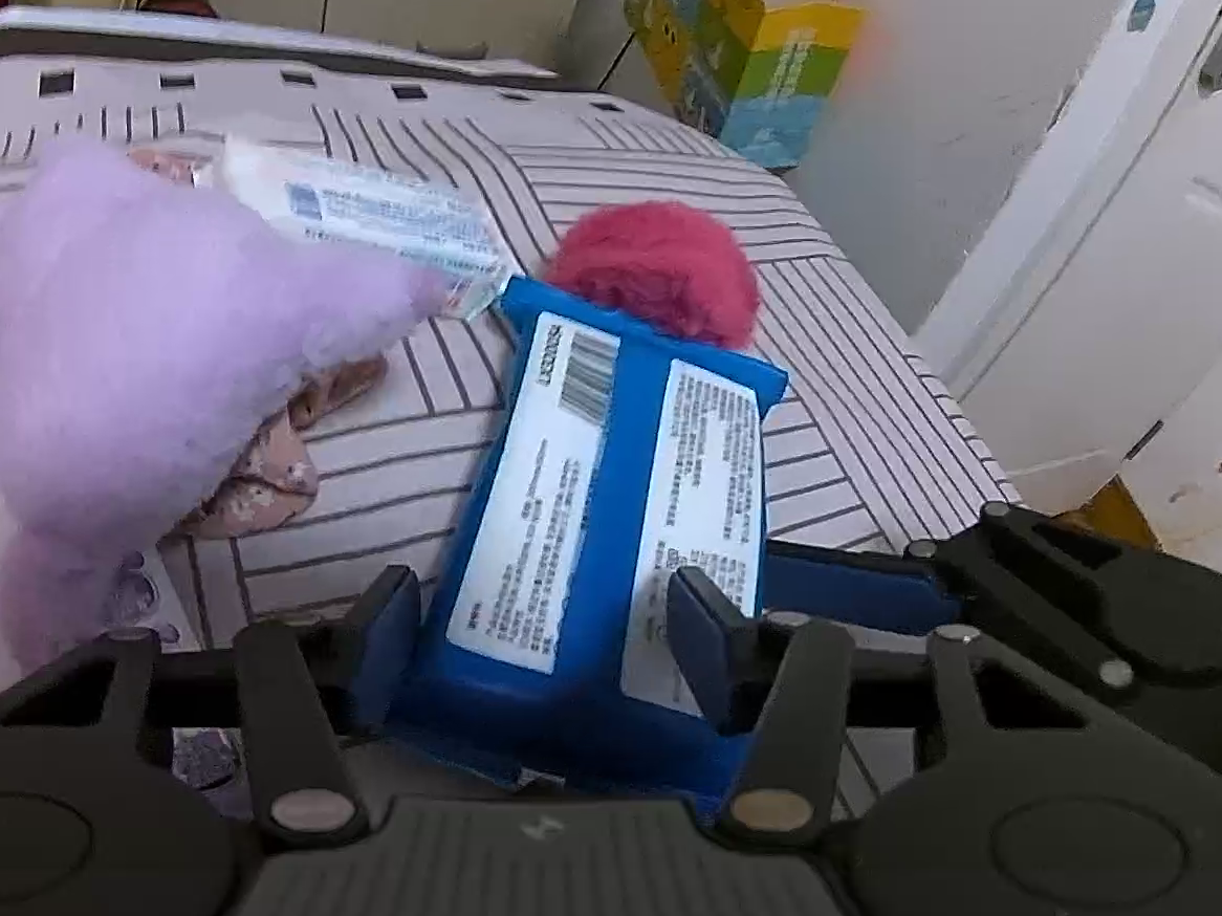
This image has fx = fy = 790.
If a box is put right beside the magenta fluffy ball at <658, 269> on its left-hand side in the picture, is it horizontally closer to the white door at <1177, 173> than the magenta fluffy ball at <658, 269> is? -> no
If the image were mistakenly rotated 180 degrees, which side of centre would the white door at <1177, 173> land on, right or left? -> left
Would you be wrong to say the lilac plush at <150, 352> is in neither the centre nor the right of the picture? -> no
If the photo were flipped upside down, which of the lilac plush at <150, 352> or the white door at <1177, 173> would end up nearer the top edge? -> the lilac plush
